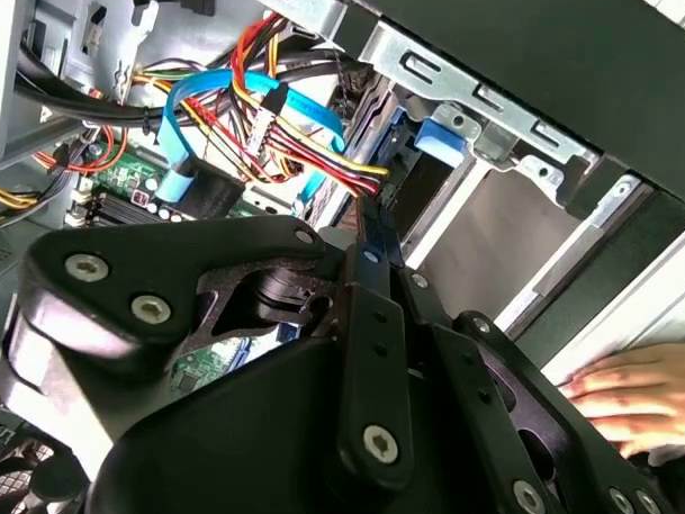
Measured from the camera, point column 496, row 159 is 15.9 cm away.
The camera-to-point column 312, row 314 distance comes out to 11.6 cm.
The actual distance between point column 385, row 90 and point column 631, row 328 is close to 33.1 cm.
